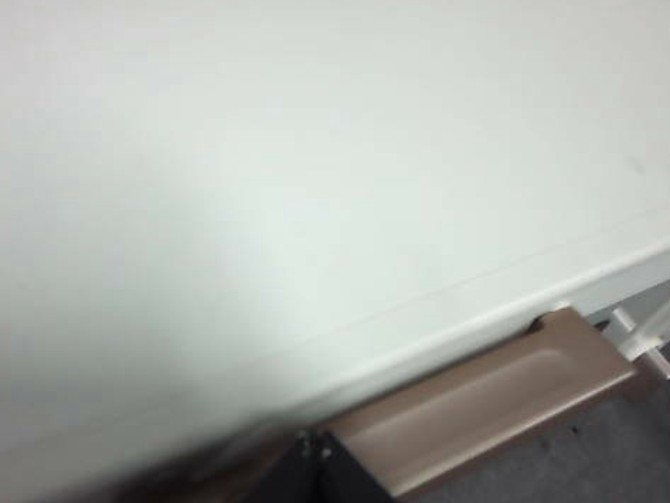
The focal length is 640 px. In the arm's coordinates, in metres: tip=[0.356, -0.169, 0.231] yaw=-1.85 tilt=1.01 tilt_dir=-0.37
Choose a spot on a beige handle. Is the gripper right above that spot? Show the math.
Beige handle: pixel (476, 410)
Where the gripper would land: (314, 501)
Offset right in the image ≈ 0.043 m
Offset up in the image ≈ 0.029 m
Image right, in the arm's axes = (cos(yaw), sin(yaw)) = (cos(-1.85), sin(-1.85)) = (-0.276, -0.961)
Image up, in the arm's axes = (-sin(yaw), cos(yaw)) = (0.961, -0.276)
Move = offset right × image right + offset up × image up = 0.043 × (-0.276, -0.961) + 0.029 × (0.961, -0.276) = (0.016, -0.049) m
Goal = tip + move = (0.356, -0.169) + (0.016, -0.049) = (0.372, -0.218) m
Distance to move = √(0.016² + (-0.049)²) = 0.052 m
Lined up (within 0.02 m)? 0.052 ≥ 0.02, so no
